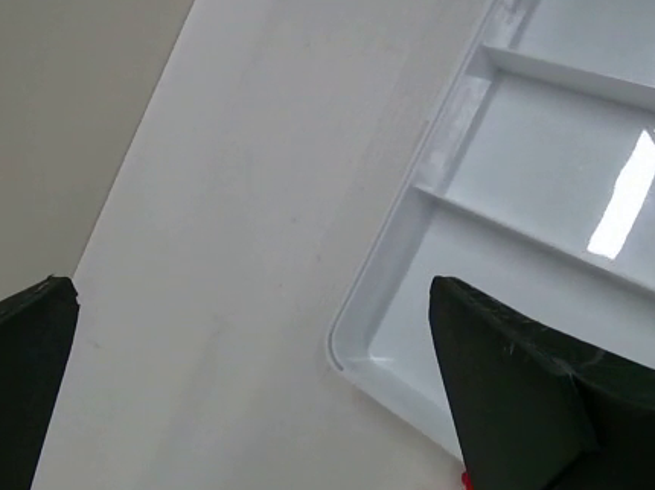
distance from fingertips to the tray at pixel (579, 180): 21.8 centimetres.
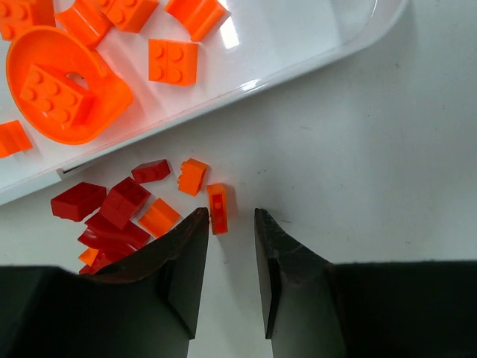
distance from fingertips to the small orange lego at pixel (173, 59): 7.7 centimetres.
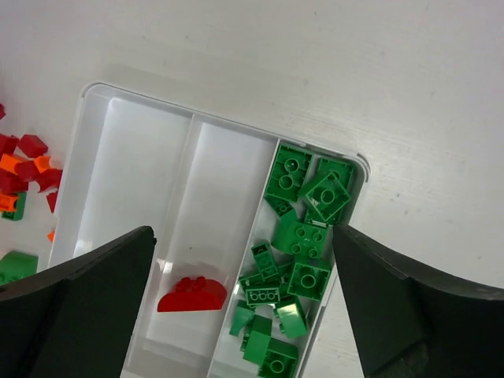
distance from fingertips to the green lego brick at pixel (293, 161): 15.2 centimetres.
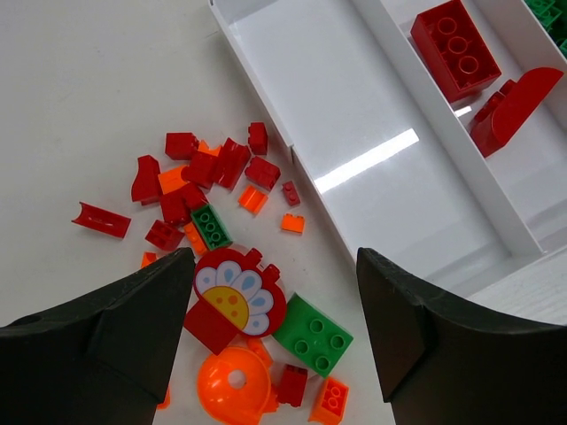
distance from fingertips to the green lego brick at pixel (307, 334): 9.4 centimetres.
